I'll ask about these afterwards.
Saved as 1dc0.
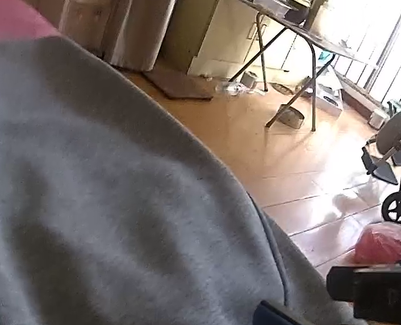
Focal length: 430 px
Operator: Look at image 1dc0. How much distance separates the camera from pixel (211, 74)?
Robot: It's about 2.17 metres away.
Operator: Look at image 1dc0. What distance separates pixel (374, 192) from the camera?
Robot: Maybe 1.89 metres.
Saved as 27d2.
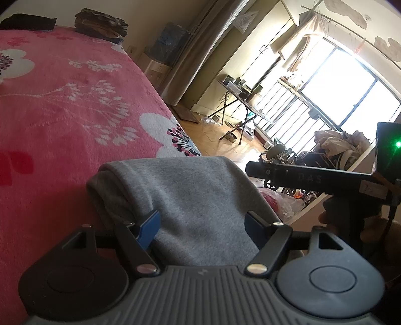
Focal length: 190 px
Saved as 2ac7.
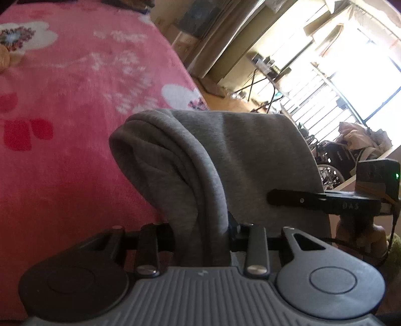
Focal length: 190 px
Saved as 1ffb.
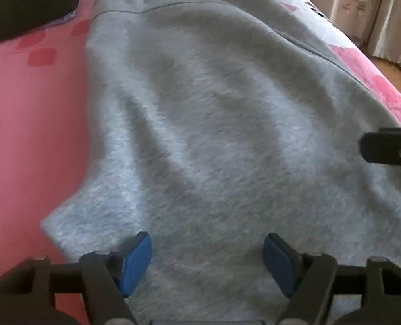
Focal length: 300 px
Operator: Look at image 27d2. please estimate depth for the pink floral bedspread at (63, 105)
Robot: Looks like 0.22 metres.
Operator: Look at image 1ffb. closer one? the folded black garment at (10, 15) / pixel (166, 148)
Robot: Pixel (166, 148), by the look of it.
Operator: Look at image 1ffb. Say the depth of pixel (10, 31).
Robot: The camera is 0.35 metres from pixel (10, 31).
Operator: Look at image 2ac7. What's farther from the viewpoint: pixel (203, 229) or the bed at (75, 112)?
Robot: The bed at (75, 112) is more distant.
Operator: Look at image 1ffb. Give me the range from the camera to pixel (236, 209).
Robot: I'd say 0.16 metres.
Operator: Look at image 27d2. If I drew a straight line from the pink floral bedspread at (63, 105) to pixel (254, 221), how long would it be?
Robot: It's about 0.30 metres.
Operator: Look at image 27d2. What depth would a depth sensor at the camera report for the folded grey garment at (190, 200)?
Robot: Around 0.20 metres.
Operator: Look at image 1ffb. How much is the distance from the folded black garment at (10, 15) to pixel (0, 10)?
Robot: Somewhere around 0.04 metres.
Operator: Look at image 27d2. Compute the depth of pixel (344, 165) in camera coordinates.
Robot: I'd say 1.09 metres.
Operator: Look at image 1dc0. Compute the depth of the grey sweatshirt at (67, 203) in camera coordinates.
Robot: Depth: 0.22 metres.
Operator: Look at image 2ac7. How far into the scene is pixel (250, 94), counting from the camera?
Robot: Roughly 2.16 metres from the viewpoint.
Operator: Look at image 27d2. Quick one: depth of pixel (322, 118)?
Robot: About 2.25 metres from the camera.
